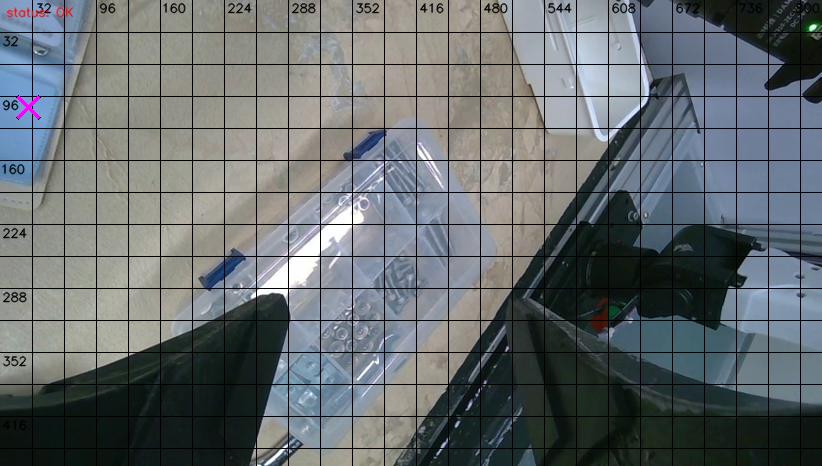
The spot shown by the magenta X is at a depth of 20.1 cm.
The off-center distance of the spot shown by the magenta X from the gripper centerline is 18.1 cm left.
